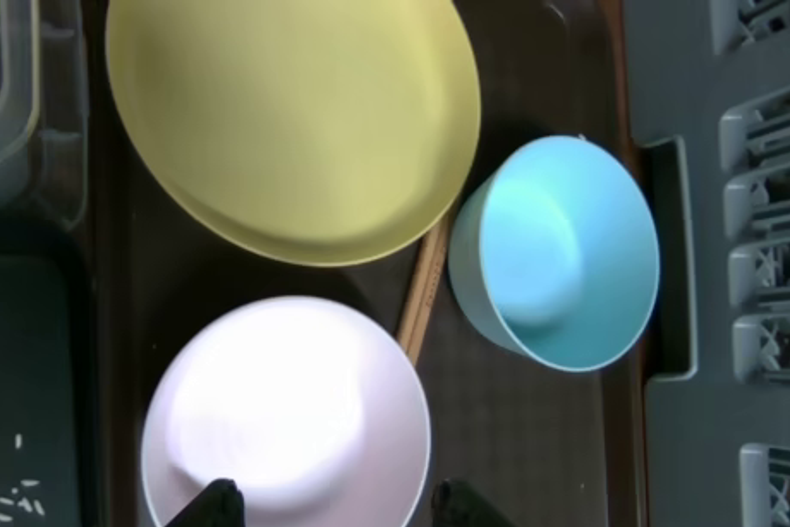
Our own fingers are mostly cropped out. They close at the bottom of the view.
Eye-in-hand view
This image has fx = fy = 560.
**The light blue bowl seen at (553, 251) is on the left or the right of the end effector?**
right

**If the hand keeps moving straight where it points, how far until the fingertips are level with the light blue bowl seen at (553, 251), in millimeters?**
242 millimeters

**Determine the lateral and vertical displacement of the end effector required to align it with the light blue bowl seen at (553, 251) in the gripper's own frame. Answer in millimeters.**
131 millimeters right / 42 millimeters down

